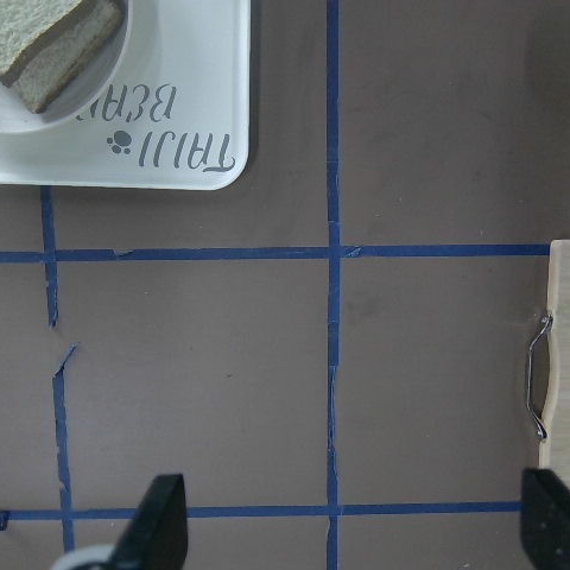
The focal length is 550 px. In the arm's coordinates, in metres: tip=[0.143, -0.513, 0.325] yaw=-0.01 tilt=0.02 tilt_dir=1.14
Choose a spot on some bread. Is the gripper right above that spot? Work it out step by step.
Bread: pixel (59, 62)
Where the gripper would land: (320, 325)
Gap right in the picture: about -0.201 m
Gap up in the picture: about 0.217 m
Picture right, in the arm's axes = (cos(yaw), sin(yaw)) = (cos(-0.01), sin(-0.01)) = (1.000, -0.010)
Picture up, in the arm's axes = (-sin(yaw), cos(yaw)) = (0.010, 1.000)
Move = gap right * picture right + gap up * picture up = -0.201 * (1.000, -0.010) + 0.217 * (0.010, 1.000) = (-0.199, 0.219) m
Goal = tip + move = (0.143, -0.513) + (-0.199, 0.219) = (-0.056, -0.294) m
Distance to move = sqrt((-0.199)^2 + 0.219^2) = 0.296 m
Lined up (within 0.02 m)? 0.296 >= 0.02, so no
